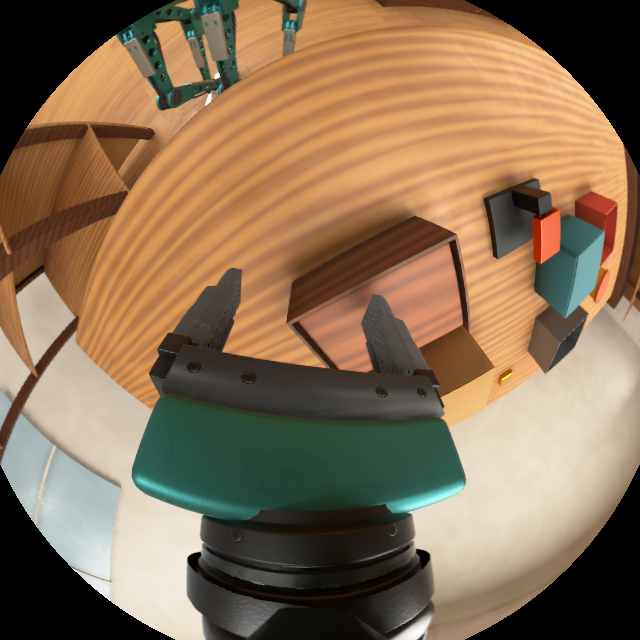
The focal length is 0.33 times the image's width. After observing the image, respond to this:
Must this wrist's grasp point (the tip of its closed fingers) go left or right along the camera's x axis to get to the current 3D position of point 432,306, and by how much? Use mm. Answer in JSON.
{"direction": "right", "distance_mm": 116}

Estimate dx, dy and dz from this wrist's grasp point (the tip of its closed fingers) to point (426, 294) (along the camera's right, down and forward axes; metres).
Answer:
(0.105, -0.006, 0.019)

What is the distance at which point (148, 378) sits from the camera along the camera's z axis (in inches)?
13.76

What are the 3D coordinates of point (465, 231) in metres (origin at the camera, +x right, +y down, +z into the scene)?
(0.182, -0.111, 0.205)

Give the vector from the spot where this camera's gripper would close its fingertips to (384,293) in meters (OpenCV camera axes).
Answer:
(0.064, -0.006, 0.017)

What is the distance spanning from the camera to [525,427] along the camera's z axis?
161.3 centimetres

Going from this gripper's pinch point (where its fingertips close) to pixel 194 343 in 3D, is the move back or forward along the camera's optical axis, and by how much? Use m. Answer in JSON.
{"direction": "back", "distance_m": 0.076}

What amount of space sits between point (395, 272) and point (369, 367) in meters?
0.11

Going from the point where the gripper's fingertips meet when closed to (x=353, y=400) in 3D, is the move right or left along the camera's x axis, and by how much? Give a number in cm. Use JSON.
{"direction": "right", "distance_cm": 2.1}

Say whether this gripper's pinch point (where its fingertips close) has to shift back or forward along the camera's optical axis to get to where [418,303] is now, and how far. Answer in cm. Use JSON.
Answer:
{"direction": "forward", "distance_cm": 2.4}

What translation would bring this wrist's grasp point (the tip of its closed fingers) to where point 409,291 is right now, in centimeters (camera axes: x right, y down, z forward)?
(8.7, -0.8, 1.7)

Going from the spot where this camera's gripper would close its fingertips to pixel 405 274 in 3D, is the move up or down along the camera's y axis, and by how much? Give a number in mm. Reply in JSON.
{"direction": "up", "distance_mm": 21}

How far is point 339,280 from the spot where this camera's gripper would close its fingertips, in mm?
42

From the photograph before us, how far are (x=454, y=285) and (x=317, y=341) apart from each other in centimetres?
14.0

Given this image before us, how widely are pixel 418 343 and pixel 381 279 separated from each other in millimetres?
92

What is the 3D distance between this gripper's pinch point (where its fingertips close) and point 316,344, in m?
0.07

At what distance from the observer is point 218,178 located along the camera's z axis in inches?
6.46

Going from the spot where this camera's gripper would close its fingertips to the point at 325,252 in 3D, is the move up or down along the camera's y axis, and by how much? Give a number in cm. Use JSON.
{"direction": "up", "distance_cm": 5.7}

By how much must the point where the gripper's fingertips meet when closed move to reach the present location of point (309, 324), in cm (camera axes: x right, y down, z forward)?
(0.1, 2.0, 3.3)

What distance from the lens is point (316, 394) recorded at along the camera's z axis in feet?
0.20
